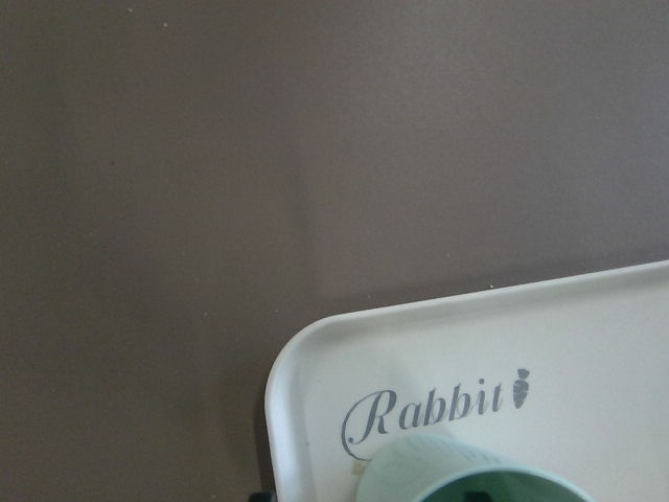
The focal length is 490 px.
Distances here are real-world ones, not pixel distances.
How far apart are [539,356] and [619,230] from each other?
2.91 inches

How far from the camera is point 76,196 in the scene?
0.21 m

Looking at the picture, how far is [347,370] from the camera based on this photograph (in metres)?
0.21

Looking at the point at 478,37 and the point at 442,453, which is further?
the point at 478,37

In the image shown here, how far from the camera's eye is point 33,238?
0.21 m

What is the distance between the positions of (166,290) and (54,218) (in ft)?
0.19

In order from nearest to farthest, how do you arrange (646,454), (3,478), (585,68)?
(3,478), (646,454), (585,68)

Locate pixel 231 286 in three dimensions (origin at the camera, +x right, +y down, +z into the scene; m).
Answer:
(-0.045, 0.014, 0.213)

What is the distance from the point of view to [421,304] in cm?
21.0

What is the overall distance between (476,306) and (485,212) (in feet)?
0.15

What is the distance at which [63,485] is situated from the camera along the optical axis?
0.20m

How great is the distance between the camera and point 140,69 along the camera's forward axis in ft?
0.73

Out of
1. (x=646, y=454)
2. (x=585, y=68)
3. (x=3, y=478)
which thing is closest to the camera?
(x=3, y=478)

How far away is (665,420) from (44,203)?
0.29 metres

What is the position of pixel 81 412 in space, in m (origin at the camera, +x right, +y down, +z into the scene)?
(-0.105, 0.066, 0.201)

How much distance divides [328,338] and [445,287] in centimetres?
5.9

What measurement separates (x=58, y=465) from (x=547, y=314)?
0.722 ft

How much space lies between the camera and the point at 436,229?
225 millimetres

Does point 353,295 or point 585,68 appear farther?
point 585,68

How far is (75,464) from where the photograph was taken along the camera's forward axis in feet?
0.65

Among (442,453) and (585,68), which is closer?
(442,453)

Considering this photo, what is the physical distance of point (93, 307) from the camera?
20.6 cm

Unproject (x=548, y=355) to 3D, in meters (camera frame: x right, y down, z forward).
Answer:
(0.097, 0.046, 0.221)
